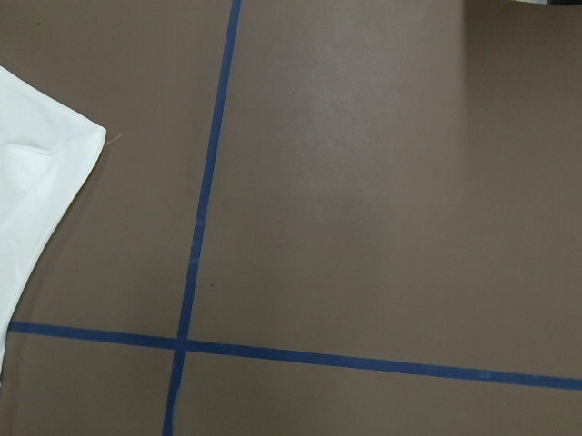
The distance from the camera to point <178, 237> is 41.1 cm.
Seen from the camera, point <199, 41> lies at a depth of 45.7 cm.
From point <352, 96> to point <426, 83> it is 8.0 cm.
